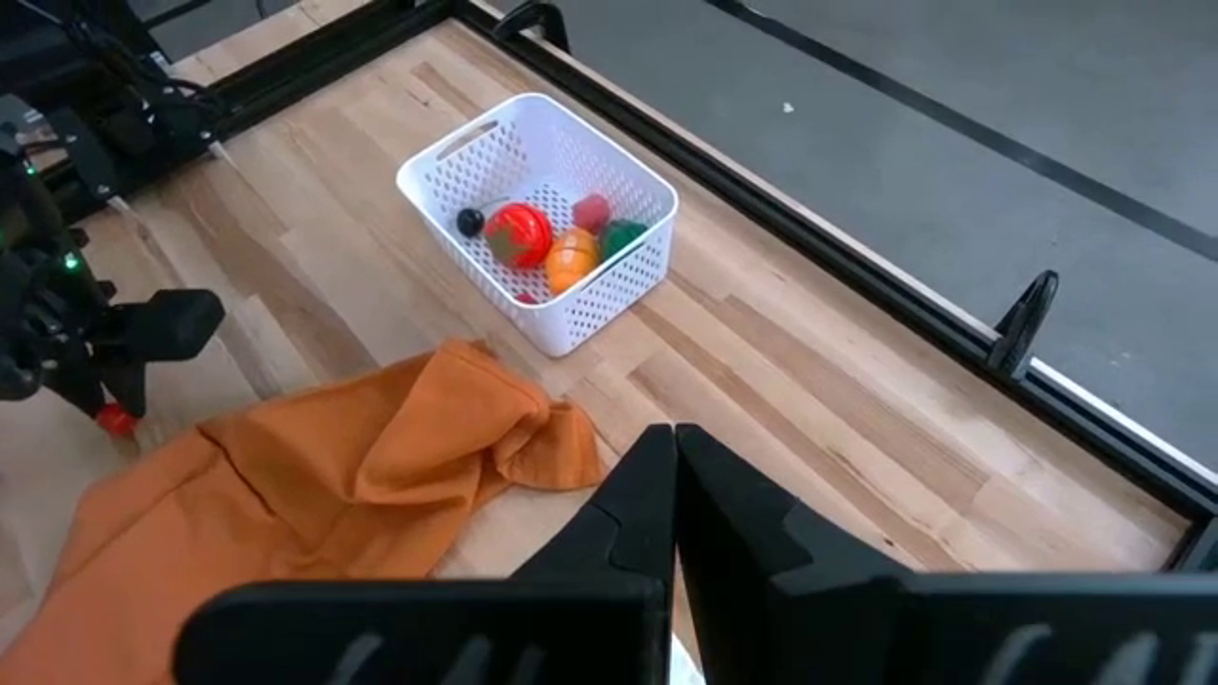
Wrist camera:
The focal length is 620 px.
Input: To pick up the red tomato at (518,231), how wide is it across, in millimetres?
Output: Looks like 54 millimetres.
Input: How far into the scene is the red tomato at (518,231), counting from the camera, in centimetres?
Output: Around 49.3 centimetres.
